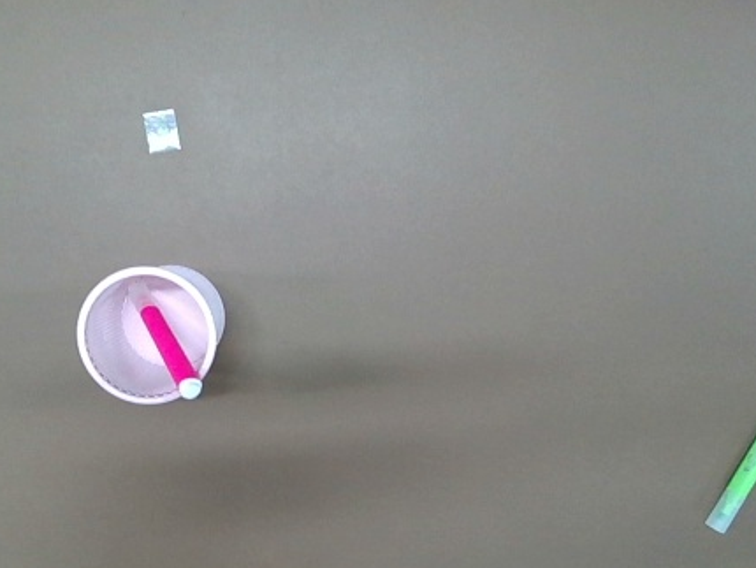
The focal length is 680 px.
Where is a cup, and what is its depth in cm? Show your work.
Location: (92, 331)
Edge pixels: (78, 334), (222, 334)
Apparent span = 222 - 78 = 144 px
Physical span: about 9.4 cm
Depth = focal length * physical span / apparent span = 680 * 9.4 / 144 = 44.4 cm
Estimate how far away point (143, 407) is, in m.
0.551
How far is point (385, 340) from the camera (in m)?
0.540
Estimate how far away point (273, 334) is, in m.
0.540
